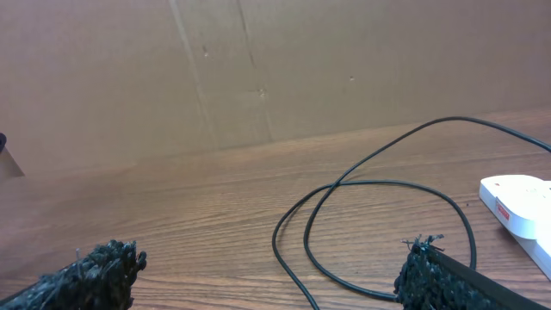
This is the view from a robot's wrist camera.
Along where the gripper points, the separation between its tips and the white adapter at 515,195 is 17.5 cm.
Relative to the gripper, the white adapter at 515,195 is on the right.
